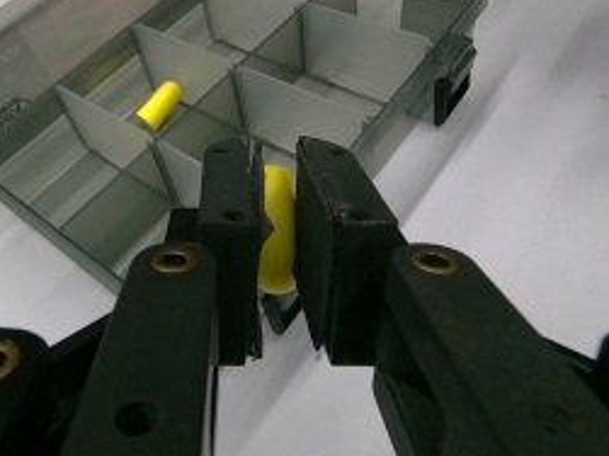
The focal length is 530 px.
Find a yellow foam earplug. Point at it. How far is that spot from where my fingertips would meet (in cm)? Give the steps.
Where the fingertips would meet: at (284, 191), depth ≈ 11.2 cm
Yellow foam earplug: at (277, 200), depth ≈ 9.7 cm
Ahead = object depth - fingertip depth = 9.7 - 11.2 = -1.5 cm
Right of the fingertips ≈ -0.3 cm
Down from the fingertips ≈ 0.1 cm
Distance = sqrt(ahead^2 + right^2 + down^2) = sqrt((-1.5)^2 + (-0.3)^2 + 0.1^2) = 1.5 cm
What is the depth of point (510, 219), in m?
0.201
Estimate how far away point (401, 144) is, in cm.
23.2
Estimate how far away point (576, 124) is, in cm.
22.4
